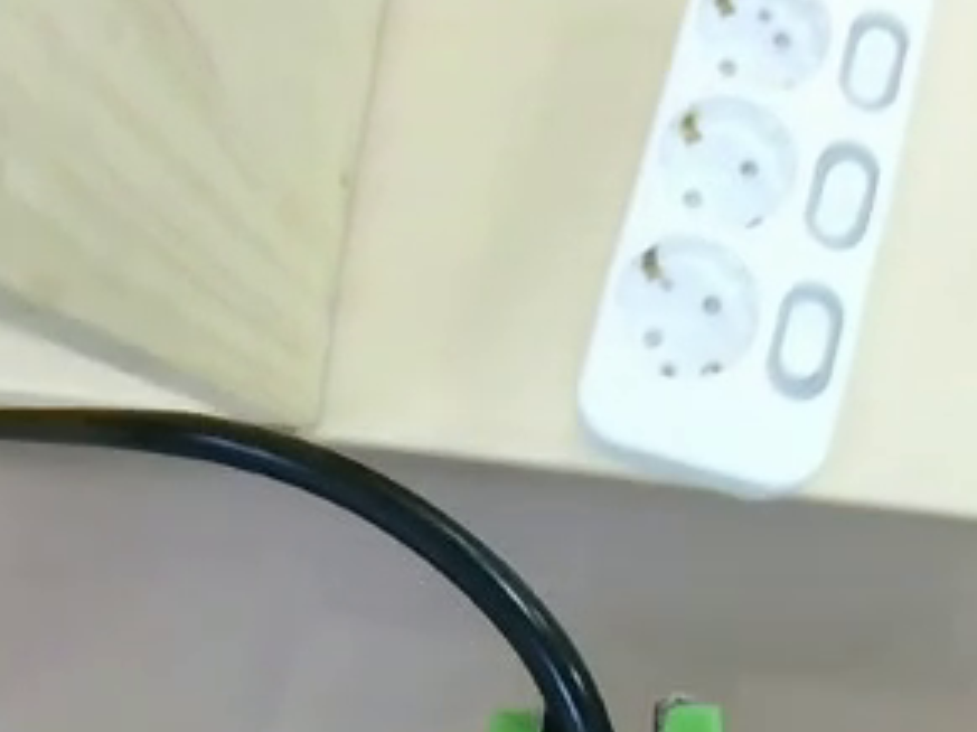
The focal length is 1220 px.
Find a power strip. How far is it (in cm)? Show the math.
Location: (763, 230)
Opposite edges: (646, 150), (886, 212)
Apparent span = √((886 - 646)² + (212 - 150)²) = 248 px
Physical span ≈ 6.8 cm
Distance from the camera = focal length × physical span / apparent span = 1220 × 6.8 / 248 = 33.5 cm
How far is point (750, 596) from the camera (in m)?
0.402
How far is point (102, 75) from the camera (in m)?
0.182
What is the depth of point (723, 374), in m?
0.316
